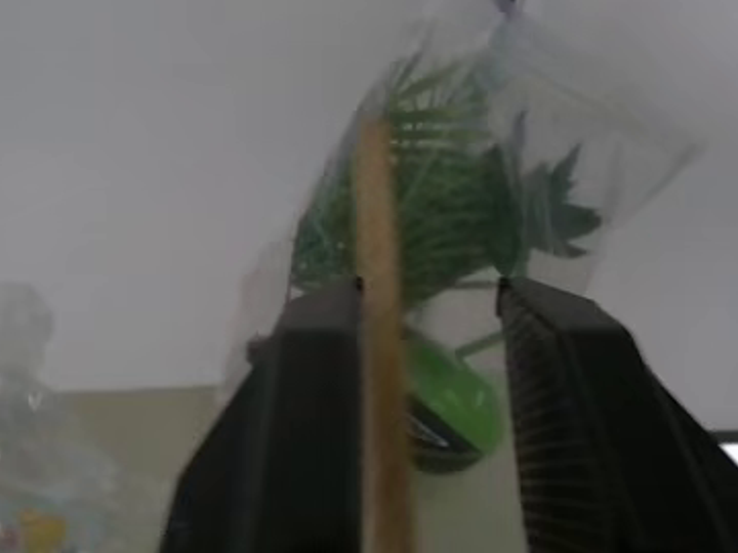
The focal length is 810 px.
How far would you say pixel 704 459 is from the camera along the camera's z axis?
0.068 m

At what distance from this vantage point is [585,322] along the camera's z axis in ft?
0.262

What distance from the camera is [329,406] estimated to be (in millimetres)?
67

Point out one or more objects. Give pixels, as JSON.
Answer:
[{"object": "upright pale wooden chopstick", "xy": [382, 490]}]

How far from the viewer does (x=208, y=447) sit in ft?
0.230

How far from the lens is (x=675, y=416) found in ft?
0.230

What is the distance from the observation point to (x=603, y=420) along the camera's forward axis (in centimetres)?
6.9
